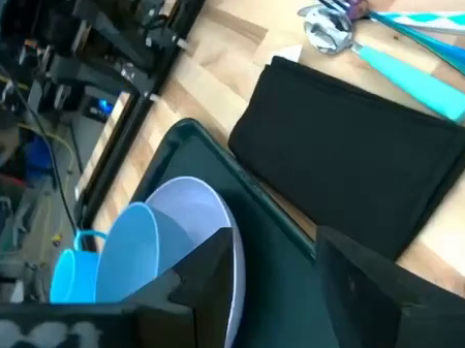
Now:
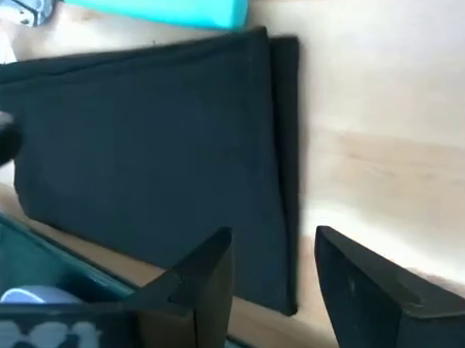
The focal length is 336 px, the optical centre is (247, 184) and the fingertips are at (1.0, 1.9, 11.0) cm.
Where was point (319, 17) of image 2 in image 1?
out of view
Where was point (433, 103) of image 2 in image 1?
out of view
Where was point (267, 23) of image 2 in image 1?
out of view
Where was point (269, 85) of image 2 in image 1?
[452, 155]
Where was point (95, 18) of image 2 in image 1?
[365, 69]
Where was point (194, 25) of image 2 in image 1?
[433, 107]
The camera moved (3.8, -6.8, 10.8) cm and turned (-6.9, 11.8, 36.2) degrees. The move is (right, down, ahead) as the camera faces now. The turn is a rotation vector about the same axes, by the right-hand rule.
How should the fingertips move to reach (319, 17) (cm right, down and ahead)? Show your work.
Same point in image 1: out of view, so can't triangulate
Estimated depth ≈ 10.4 cm
Right of the camera = (x − centre x) × depth ÷ focal length = (319 − 247) × 10.4 ÷ 336 = 2.2 cm
Down from the camera = (y − centre y) × depth ÷ focal length = (17 − 184) × 10.4 ÷ 336 = -5.2 cm
Offset = (right, down, depth) − fingertips = (2.2, -5.2, 10.4) − (1.0, 1.9, 11.0) = (1.2, -7.1, -0.6) cm
Between the fingers? no
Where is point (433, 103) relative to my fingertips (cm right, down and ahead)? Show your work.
Same point in image 1: out of view, so can't triangulate
Estimated depth ≈ 9.1 cm
Right of the camera = (x − centre x) × depth ÷ focal length = (433 − 247) × 9.1 ÷ 336 = 5.0 cm
Down from the camera = (y − centre y) × depth ÷ focal length = (103 − 184) × 9.1 ÷ 336 = -2.2 cm
Offset = (right, down, depth) − fingertips = (5.0, -2.2, 9.1) − (1.0, 1.9, 11.0) = (4.0, -4.1, -1.9) cm
Between the fingers? no
